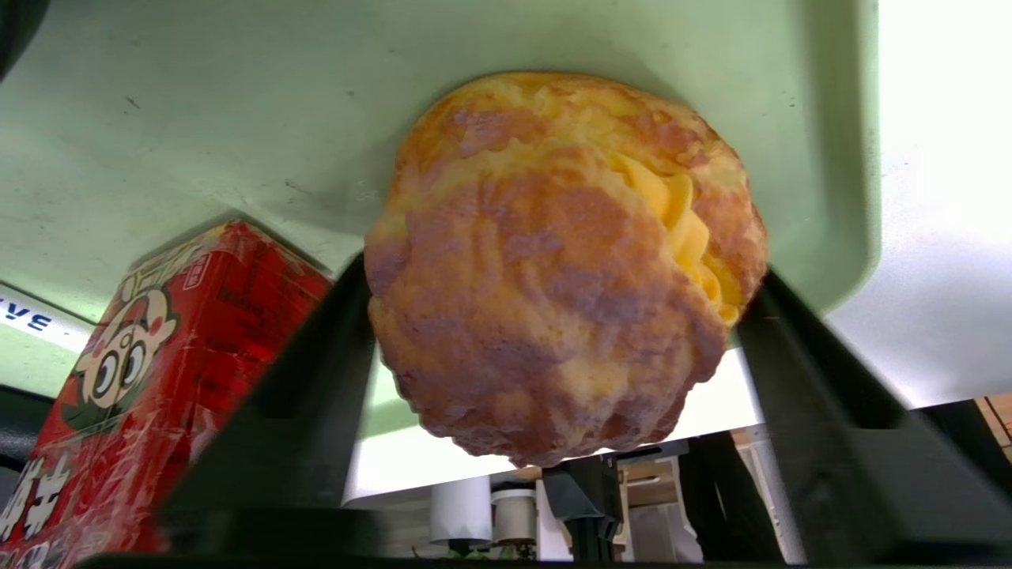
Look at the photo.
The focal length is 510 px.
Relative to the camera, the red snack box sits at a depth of 10.1 cm.
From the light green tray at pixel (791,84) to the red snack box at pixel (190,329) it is 12.6 cm.
